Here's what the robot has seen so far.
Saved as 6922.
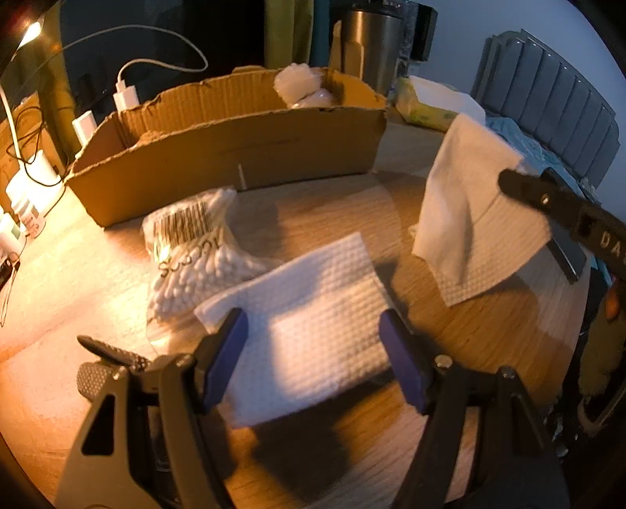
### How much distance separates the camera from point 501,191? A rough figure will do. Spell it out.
Twelve centimetres.

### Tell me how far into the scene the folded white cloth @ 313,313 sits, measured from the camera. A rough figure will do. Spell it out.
Twelve centimetres.

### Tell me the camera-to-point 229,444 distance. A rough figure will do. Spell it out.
Nine centimetres.

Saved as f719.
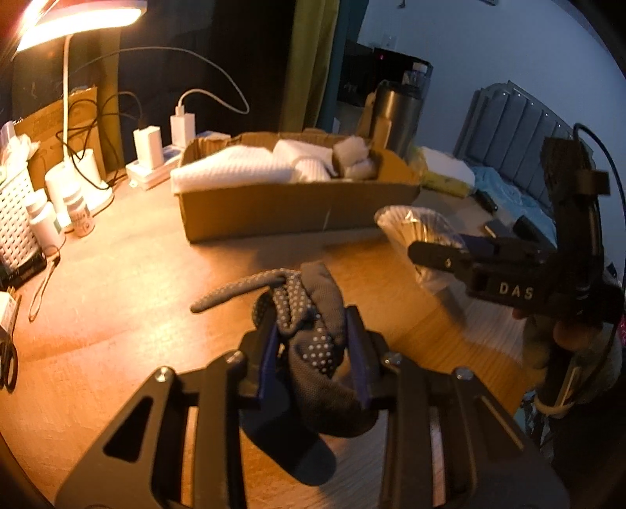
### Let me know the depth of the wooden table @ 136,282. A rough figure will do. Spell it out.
Eighteen centimetres.

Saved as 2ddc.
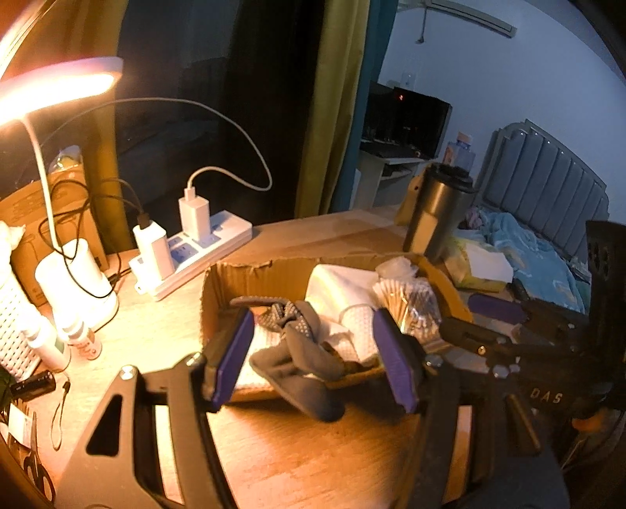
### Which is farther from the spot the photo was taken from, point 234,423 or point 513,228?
Point 513,228.

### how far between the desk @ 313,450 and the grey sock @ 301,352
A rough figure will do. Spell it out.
Ten centimetres.

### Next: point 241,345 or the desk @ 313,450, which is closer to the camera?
Point 241,345.

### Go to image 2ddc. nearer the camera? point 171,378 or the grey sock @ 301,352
Point 171,378.

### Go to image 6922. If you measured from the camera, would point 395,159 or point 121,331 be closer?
Point 121,331.

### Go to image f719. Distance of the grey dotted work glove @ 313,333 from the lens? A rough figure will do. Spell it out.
Ten centimetres.

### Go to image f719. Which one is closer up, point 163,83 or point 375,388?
Point 375,388.

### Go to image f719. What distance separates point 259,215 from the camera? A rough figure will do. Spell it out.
Twenty-two centimetres.

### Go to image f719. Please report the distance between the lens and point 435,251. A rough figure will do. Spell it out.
Sixteen centimetres.

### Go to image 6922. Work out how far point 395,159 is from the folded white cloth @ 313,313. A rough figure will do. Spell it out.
Eighteen centimetres.

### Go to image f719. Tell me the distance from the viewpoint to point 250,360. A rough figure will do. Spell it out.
Eight centimetres.

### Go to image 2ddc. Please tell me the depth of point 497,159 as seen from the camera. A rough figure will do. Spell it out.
One hundred thirty-nine centimetres.

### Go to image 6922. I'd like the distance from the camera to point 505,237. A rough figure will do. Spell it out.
Twelve centimetres.

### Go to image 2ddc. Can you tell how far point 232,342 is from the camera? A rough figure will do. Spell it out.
Nine centimetres.

